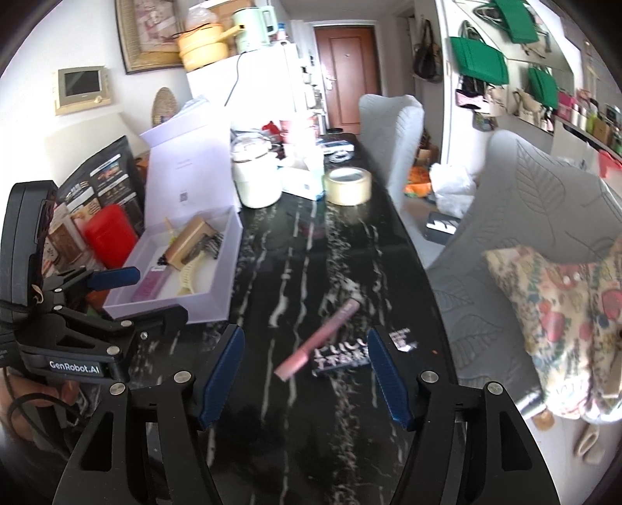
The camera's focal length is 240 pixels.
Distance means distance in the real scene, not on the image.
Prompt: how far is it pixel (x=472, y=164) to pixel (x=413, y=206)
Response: Approximately 0.72 m.

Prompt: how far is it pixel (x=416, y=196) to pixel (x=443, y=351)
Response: Approximately 1.84 m.

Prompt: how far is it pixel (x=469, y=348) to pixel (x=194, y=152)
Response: Approximately 0.68 m.

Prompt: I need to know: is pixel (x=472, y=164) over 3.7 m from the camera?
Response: No.

